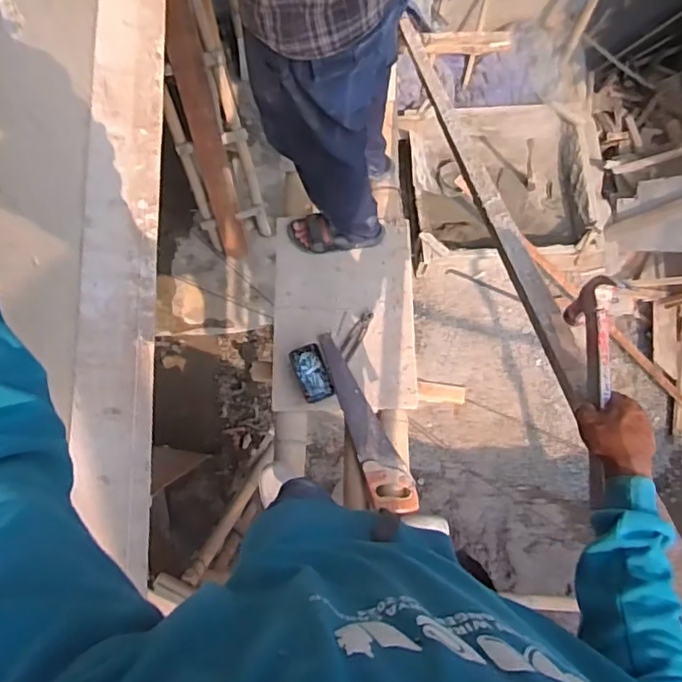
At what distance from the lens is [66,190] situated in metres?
0.755

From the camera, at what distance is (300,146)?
1.149 metres

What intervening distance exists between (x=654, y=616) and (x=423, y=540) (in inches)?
10.30

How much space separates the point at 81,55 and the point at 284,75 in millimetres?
292

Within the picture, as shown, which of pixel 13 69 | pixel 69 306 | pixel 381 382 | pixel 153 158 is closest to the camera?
pixel 13 69

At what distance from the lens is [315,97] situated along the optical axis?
931 mm

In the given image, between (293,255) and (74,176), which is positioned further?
(293,255)

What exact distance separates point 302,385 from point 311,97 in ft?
2.258

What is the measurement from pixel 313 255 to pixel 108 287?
2.645ft

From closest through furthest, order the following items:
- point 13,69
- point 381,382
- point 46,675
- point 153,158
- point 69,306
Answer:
point 46,675 → point 13,69 → point 69,306 → point 153,158 → point 381,382

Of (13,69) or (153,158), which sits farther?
(153,158)

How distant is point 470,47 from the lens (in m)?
1.866

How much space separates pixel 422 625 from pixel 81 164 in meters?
0.735

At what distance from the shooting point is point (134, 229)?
82.1cm

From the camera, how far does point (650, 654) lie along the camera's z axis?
44.9cm

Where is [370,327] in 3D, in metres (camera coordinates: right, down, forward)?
(0.078, -0.036, 1.490)

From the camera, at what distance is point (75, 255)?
0.763 meters

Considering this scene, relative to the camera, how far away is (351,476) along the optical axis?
1.400m

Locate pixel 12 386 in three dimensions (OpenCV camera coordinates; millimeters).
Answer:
(-209, 29, 372)

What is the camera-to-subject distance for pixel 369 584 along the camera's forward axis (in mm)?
429

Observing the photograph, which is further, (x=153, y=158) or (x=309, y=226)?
(x=309, y=226)

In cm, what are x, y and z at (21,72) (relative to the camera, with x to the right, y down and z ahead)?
(-36.7, -31.0, 67.2)

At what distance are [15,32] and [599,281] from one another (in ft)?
2.429
